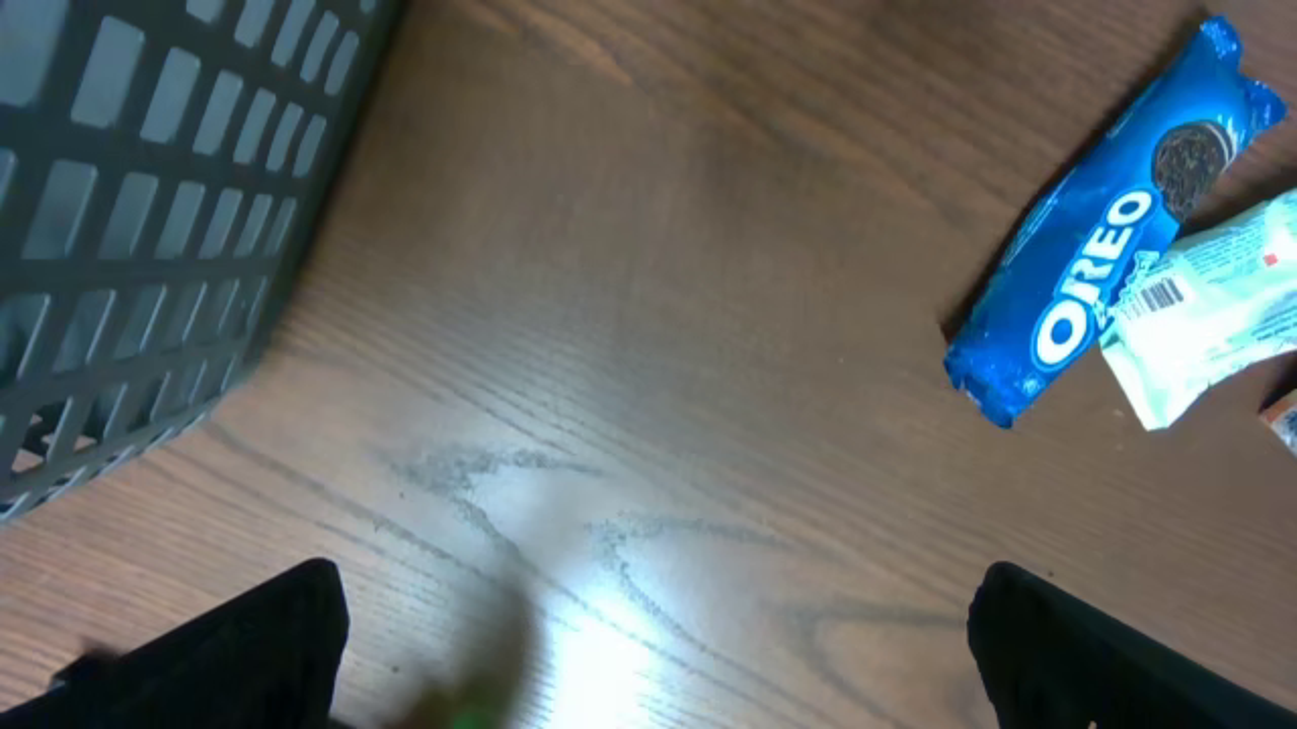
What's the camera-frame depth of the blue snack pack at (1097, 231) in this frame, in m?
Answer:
Approx. 0.294 meters
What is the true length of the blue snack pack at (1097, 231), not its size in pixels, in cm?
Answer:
Approx. 17.9 centimeters
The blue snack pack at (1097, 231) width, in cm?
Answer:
Approx. 5.4 centimeters
